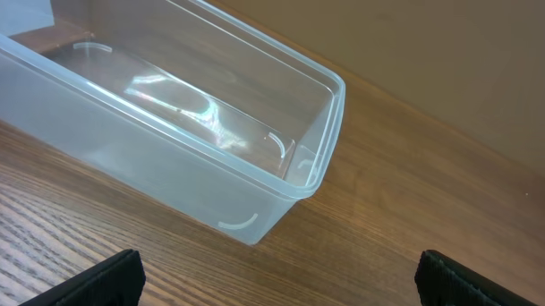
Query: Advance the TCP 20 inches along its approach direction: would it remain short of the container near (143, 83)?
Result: no
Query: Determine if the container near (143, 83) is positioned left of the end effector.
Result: yes
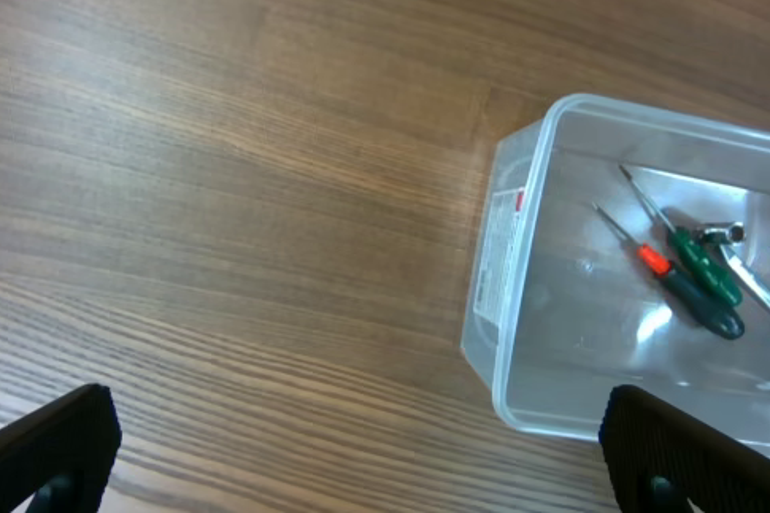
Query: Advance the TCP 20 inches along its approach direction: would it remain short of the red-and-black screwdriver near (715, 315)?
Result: no
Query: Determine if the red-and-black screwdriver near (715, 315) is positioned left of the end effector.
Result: no
